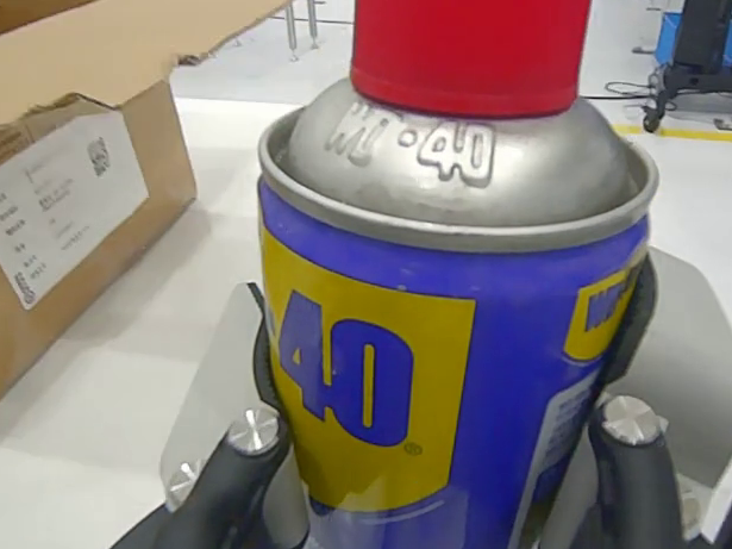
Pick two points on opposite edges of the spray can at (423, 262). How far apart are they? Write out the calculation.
True span ~ 5.7 cm
Endpoints: (263, 262), (639, 262)
Span in pixels = 639 - 263 = 376 px
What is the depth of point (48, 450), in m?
0.273
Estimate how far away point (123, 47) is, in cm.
25.1
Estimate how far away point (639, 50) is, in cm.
303.0
